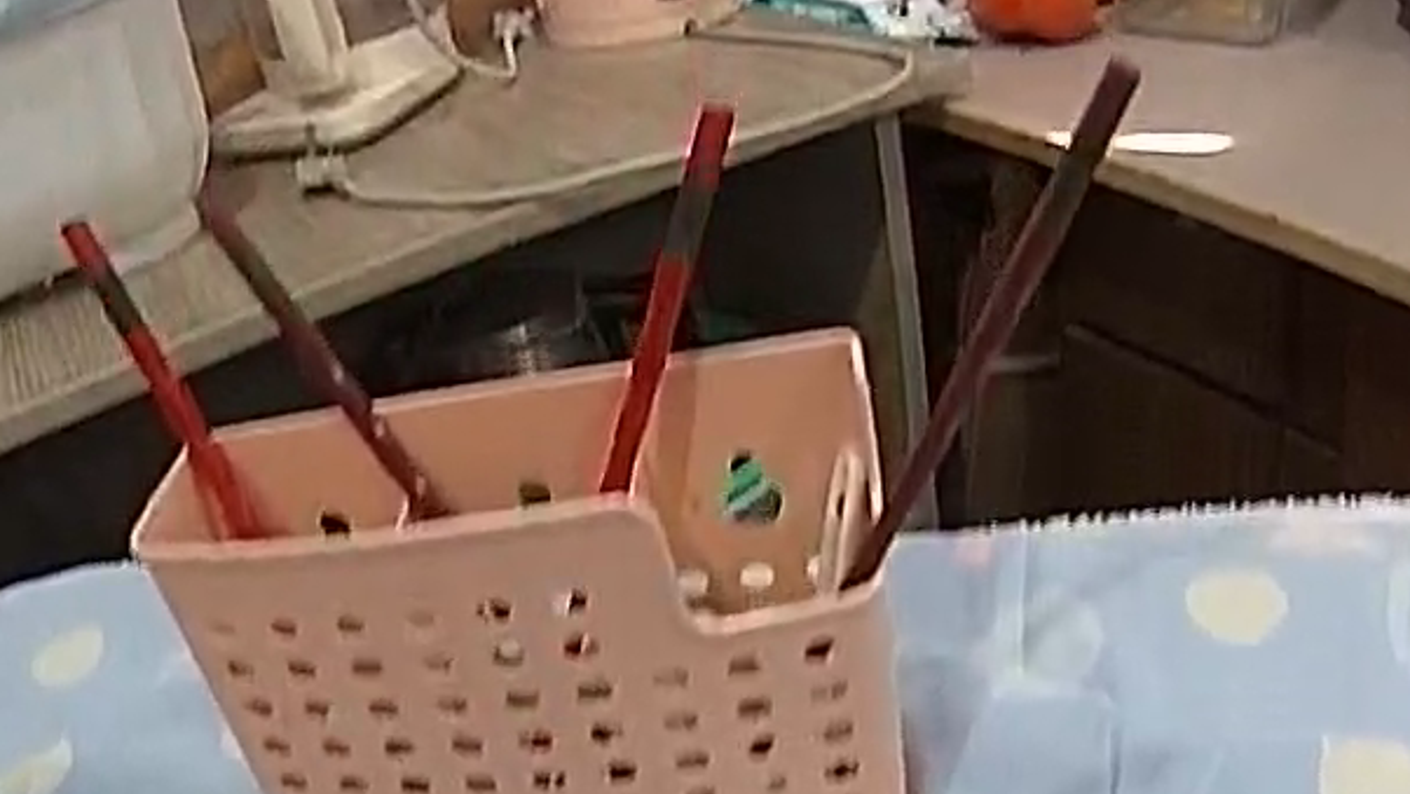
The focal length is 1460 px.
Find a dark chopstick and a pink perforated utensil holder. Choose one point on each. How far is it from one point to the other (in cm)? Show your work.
Dark chopstick: pixel (258, 275), depth ≈ 38.7 cm
Pink perforated utensil holder: pixel (558, 687), depth ≈ 36.4 cm
Difference in the image plane ≈ 13.7 cm
Depth difference = 38.7 − 36.4 = 2.3 cm
Total distance = √(difference in the image plane² + depth difference²) = √(13.7² + 2.3²) = 13.9 cm
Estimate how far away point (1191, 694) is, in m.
0.406
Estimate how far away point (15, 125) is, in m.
0.729
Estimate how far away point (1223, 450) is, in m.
0.905
